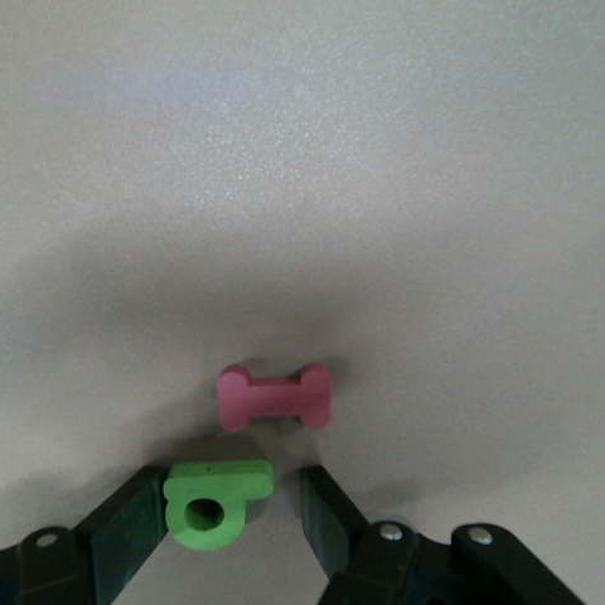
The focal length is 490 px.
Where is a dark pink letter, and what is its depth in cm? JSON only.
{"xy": [276, 396], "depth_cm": 13.7}
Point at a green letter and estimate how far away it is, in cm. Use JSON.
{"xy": [214, 501], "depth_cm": 14.8}
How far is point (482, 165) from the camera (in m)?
0.135
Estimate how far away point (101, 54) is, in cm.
12.9
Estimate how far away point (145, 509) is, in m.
0.135
